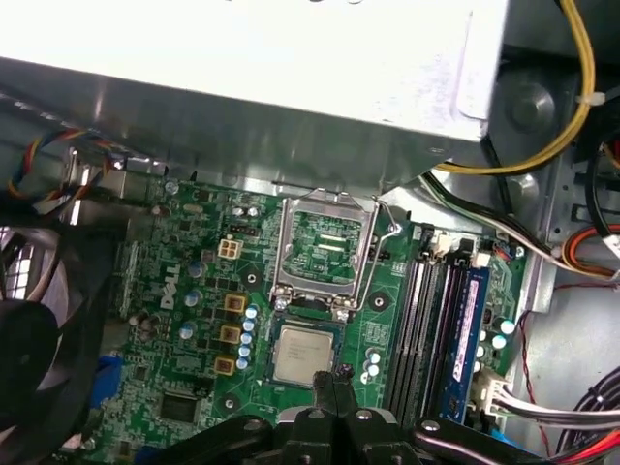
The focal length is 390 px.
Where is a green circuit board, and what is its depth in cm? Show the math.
Location: (184, 383)
Edges: (122, 317), (387, 366)
Apparent span = sqrt((387 - 122)**2 + (366 - 317)**2) = 269 px
Physical span ~ 15.8 cm
Depth = focal length * physical span / apparent span = 390 * 15.8 / 269 = 22.9 cm
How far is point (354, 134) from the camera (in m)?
0.09
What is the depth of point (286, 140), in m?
0.11
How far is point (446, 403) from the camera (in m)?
0.21
